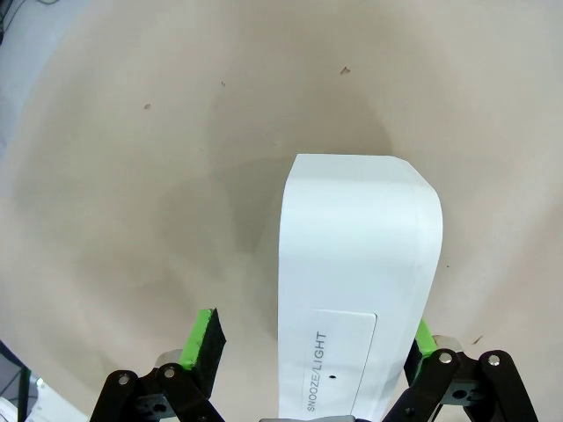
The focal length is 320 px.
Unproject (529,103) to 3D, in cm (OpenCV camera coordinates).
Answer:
(12.4, -6.3, 12.1)

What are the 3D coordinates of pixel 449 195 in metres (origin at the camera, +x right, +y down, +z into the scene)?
(0.082, -0.016, 0.147)

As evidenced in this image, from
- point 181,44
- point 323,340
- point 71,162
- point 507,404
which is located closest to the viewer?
point 507,404

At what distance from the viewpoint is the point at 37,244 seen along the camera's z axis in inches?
7.21

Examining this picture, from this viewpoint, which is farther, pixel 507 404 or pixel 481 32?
pixel 481 32

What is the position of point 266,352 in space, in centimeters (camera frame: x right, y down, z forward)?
(-1.5, 8.5, 20.3)

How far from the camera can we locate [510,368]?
0.260 feet

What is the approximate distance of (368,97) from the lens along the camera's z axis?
0.13m

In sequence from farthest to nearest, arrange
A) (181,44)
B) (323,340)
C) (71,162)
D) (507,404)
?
(71,162) > (181,44) > (323,340) > (507,404)

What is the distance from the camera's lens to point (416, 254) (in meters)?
0.08

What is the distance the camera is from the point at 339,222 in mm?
84

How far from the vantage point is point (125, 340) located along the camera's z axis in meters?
0.21

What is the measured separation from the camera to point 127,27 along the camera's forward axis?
4.80 inches

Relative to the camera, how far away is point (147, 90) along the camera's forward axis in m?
0.14

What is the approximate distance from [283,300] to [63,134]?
15.9cm

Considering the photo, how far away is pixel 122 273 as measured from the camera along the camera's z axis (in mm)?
185

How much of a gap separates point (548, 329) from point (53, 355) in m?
0.45

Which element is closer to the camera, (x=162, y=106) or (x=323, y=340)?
(x=323, y=340)

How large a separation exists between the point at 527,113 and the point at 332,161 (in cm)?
11.2

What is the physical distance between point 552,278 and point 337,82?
190mm

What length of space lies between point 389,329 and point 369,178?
4.9 centimetres

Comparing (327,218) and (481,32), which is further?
(481,32)

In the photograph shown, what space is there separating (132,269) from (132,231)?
28 mm
